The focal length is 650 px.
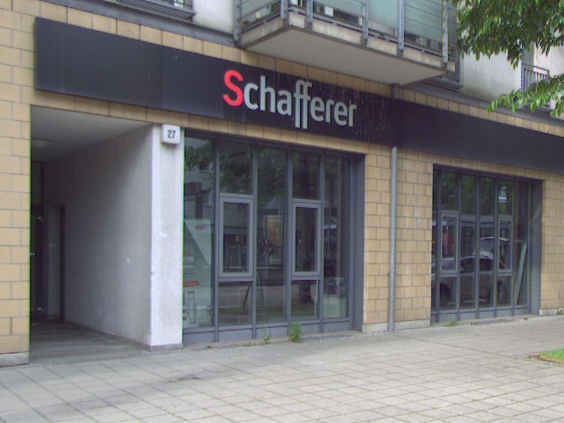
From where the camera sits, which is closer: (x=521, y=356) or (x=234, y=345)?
(x=521, y=356)

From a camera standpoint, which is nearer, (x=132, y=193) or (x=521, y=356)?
(x=521, y=356)

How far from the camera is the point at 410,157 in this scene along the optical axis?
1164 cm

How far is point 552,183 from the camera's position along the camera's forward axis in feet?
46.2

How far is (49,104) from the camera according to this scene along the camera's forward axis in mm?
8264

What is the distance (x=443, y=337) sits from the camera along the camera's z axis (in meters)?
10.3

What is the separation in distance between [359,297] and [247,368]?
392 cm

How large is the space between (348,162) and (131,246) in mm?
4036

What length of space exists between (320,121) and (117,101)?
10.3 feet

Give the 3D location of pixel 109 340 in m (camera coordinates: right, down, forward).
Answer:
(-2.53, 1.86, 9.91)

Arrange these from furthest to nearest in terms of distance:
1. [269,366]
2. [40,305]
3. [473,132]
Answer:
[40,305], [473,132], [269,366]

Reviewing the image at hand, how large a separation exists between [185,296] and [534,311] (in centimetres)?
804

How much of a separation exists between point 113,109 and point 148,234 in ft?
5.32

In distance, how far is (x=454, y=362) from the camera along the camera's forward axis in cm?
821

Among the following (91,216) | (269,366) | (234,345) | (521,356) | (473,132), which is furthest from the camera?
(473,132)

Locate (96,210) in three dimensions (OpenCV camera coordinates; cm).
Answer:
(-291, 0, 1082)

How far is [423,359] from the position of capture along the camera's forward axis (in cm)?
829

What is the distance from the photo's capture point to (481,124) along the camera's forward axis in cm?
1254

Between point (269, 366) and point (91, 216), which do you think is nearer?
point (269, 366)

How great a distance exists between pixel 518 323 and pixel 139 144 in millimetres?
7756

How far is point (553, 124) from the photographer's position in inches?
557

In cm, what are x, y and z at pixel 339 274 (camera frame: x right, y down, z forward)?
(104, 108, 1155)

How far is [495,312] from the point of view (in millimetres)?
13479
